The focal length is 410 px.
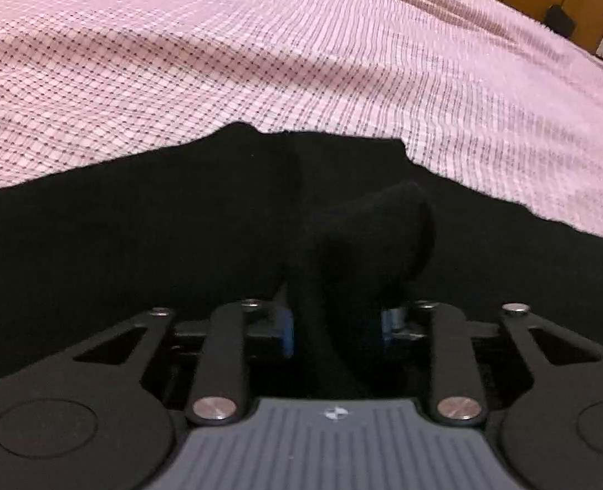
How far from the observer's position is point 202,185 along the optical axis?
180 mm

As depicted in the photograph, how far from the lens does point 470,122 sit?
1.095ft

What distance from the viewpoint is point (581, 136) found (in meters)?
0.415

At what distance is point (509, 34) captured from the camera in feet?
2.425

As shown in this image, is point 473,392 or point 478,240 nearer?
point 473,392

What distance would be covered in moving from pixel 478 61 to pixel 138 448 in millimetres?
593

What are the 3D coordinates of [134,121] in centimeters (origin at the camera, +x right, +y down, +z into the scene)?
(-9.5, -6.7, 21.4)

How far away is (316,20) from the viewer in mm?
414

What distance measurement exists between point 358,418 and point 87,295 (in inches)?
4.43

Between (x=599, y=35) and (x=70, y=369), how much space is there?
11.027 ft

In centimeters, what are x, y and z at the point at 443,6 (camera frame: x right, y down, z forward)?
(29.2, -49.2, 72.8)

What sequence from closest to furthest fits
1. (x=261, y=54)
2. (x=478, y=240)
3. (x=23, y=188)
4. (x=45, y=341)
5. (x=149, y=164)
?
(x=45, y=341)
(x=23, y=188)
(x=149, y=164)
(x=478, y=240)
(x=261, y=54)

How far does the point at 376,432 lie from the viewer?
5.9 centimetres

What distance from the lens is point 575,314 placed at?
203 mm

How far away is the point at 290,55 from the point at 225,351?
10.39 inches

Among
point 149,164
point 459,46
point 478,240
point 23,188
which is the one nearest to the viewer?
point 23,188

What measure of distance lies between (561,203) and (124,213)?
0.316m

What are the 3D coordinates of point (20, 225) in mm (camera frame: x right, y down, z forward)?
(-113, -4, 139)

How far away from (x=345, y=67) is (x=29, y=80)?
0.238m

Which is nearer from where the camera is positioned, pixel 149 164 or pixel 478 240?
pixel 149 164

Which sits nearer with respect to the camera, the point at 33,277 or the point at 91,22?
the point at 33,277

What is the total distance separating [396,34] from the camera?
473mm

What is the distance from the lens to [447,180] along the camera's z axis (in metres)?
0.258
